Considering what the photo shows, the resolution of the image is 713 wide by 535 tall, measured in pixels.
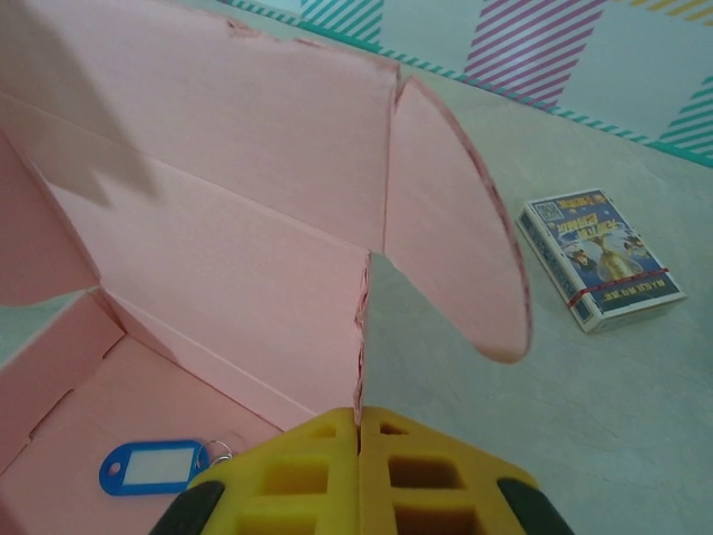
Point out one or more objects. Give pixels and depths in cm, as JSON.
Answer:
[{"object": "patterned card pack", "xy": [602, 259], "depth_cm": 25.9}, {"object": "blue key tag", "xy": [155, 466], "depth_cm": 19.5}]

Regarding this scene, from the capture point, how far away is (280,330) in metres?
0.137

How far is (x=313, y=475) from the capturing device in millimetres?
71

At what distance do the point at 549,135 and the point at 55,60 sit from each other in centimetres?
34.1

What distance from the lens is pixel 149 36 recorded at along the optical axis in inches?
3.27

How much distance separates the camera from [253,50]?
71 millimetres

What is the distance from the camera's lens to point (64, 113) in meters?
0.120

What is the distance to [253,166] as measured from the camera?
0.300 ft

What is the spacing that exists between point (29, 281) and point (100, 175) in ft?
0.241

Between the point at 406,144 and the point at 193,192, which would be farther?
the point at 193,192

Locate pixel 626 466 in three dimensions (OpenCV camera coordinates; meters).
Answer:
(0.136, 0.097, 0.213)

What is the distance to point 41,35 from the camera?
10.2cm

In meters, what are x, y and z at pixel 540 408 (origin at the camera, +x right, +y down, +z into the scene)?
(0.099, 0.073, 0.227)

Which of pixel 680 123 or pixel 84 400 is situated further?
pixel 680 123

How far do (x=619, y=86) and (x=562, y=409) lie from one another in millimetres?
266

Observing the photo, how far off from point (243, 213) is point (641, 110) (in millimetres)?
373

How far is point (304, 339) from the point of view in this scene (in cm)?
13.1
